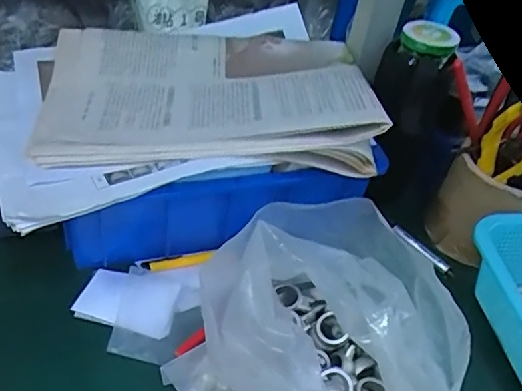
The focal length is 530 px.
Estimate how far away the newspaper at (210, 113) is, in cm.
46.3
